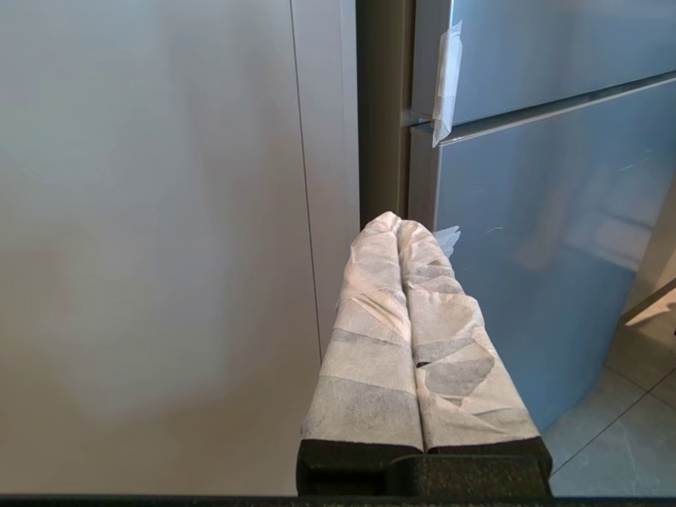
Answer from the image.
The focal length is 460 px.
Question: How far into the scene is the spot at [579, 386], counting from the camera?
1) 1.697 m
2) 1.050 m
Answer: 2

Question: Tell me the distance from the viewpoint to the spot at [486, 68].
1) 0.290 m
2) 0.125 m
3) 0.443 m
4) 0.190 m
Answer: 3

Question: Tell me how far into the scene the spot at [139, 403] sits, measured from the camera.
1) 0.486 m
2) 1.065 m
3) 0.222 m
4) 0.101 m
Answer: 1

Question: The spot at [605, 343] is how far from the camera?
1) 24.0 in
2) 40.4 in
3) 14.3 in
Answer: 2

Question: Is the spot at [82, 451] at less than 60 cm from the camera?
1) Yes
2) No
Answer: 1

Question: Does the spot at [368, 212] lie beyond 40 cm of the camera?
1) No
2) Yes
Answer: 2

